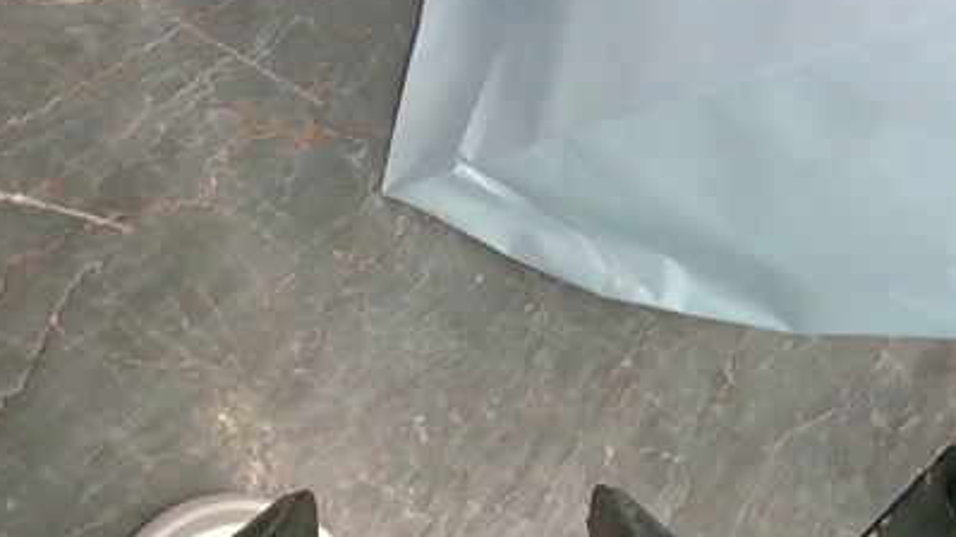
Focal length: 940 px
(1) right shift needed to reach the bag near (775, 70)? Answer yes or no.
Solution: yes
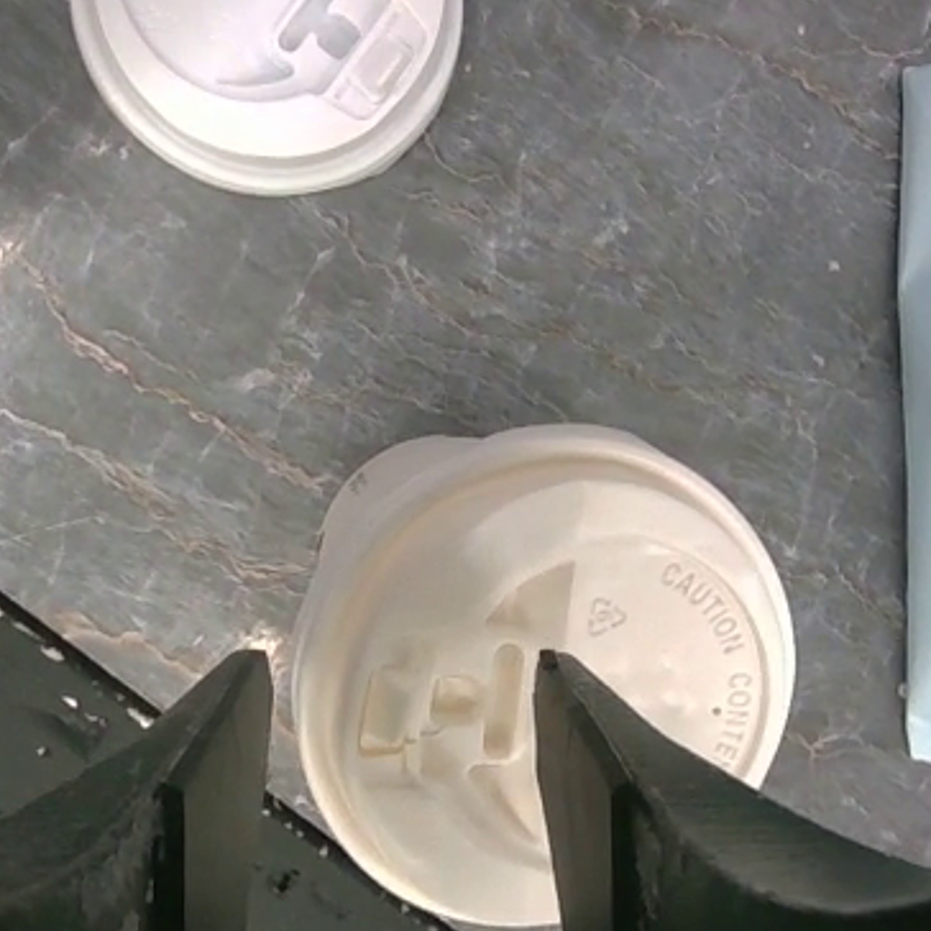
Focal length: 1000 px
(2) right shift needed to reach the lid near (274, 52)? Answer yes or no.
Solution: no
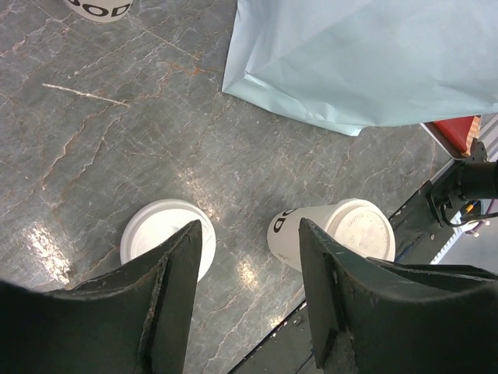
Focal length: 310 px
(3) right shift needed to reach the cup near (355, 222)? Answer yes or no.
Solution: yes
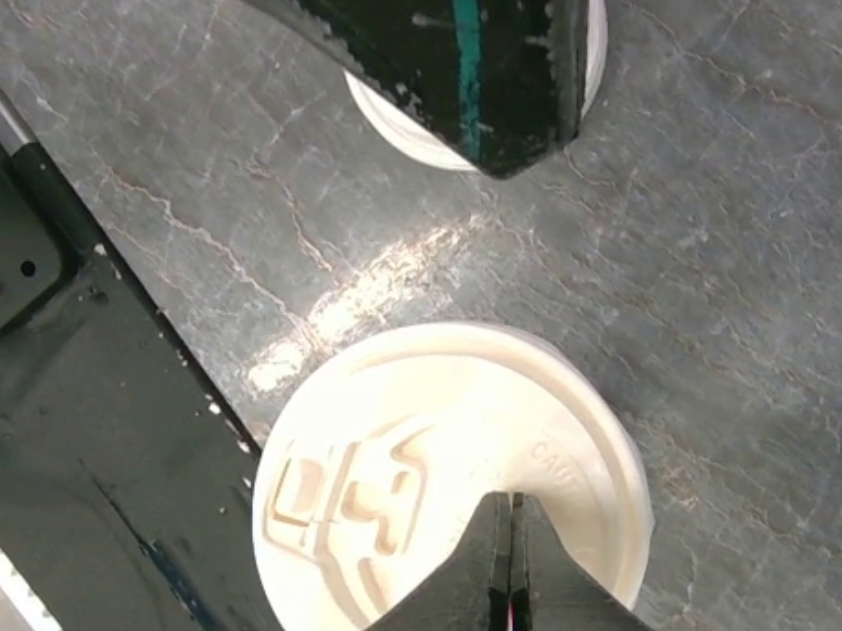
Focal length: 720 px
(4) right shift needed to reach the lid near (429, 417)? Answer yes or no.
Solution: no
